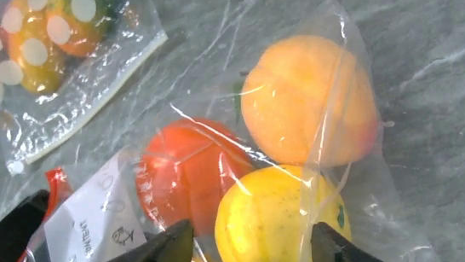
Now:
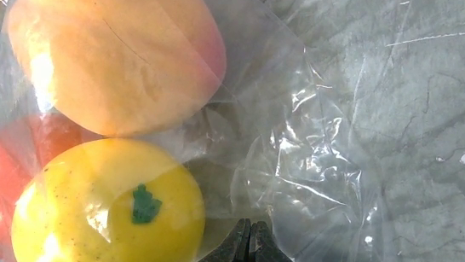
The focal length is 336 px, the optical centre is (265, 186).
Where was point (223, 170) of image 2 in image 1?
hidden
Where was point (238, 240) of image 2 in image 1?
on the gripper
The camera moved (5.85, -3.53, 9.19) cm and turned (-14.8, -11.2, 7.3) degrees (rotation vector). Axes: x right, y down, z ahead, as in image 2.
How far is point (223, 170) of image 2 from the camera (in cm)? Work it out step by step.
In image 1: hidden, so can't triangulate
Estimated depth ≈ 16.5 cm
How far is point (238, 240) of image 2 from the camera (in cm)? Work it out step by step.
In image 1: it moves with the camera, so can't triangulate
Estimated depth ≈ 11.4 cm
